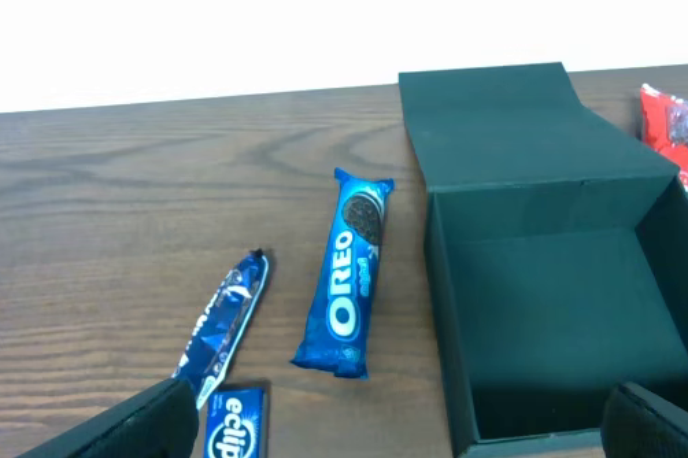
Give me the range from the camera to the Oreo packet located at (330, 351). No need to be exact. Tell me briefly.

Looks like 32 cm.

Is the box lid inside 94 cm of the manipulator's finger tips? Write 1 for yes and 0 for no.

1

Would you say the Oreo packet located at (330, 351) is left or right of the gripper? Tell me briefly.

Left, no doubt.

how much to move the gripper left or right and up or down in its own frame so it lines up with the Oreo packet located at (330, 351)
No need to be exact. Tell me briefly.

Go 5 cm left and 14 cm down.

